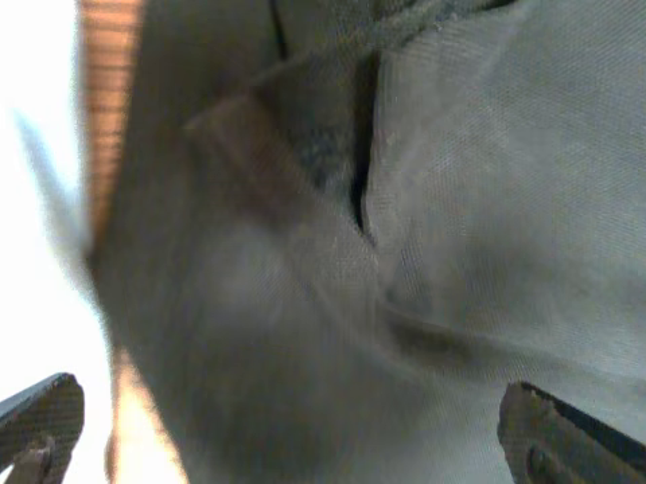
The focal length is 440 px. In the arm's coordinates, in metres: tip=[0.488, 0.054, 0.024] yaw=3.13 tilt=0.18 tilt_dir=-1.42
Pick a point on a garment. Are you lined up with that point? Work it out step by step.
Garment: pixel (334, 313)
Spot straight below the gripper: (294, 335)
Gap right in the image ~ 0.010 m
Gap up in the image ~ 0.007 m
Image right, in the arm's axes = (cos(yaw), sin(yaw)) = (cos(3.13), sin(3.13)) = (-1.000, 0.012)
Image up, in the arm's axes = (-sin(yaw), cos(yaw)) = (-0.012, -1.000)
Move = gap right * image right + gap up * image up = 0.010 * (-1.000, 0.012) + 0.007 * (-0.012, -1.000) = (-0.010, -0.007) m
New position = tip + move = (0.488, 0.054) + (-0.010, -0.007) = (0.478, 0.047) m
Length of the move = sqrt((-0.010)**2 + (-0.007)**2) = 0.012 m
Lined up (within 0.02 m)? 0.012 < 0.02, so yes
